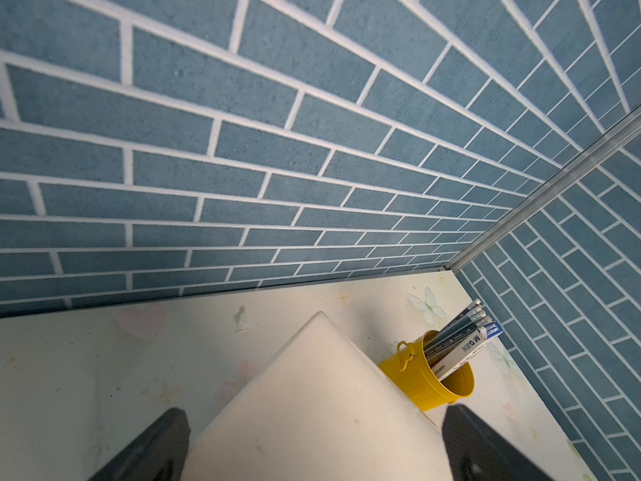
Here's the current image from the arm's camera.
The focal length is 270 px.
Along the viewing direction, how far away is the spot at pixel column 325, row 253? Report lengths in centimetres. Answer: About 47.9 centimetres.
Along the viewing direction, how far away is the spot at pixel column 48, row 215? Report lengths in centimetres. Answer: About 23.1 centimetres.
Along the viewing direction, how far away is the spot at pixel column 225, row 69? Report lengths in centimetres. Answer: About 20.6 centimetres.
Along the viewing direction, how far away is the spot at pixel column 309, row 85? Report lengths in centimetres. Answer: About 24.2 centimetres.
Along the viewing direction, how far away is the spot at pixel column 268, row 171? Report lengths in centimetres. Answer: About 29.3 centimetres.
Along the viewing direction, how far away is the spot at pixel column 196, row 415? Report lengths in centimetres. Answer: About 29.7 centimetres.
